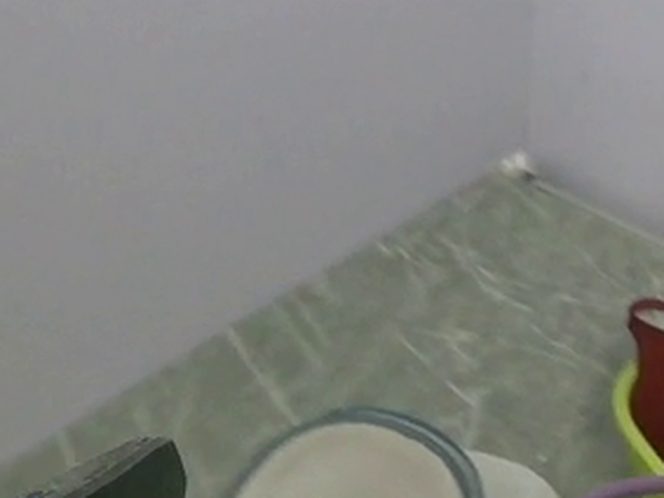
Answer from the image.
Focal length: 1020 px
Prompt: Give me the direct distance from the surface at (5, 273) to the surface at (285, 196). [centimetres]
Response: approx 22.6 centimetres

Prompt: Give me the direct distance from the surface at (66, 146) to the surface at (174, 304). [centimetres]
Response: approx 15.9 centimetres

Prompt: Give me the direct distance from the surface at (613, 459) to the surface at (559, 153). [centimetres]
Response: approx 39.5 centimetres

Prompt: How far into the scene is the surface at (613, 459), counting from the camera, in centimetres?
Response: Roughly 68.4 centimetres.

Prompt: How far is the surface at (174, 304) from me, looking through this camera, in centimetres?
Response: That's 78.8 centimetres.

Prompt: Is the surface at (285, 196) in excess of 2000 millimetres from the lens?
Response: no

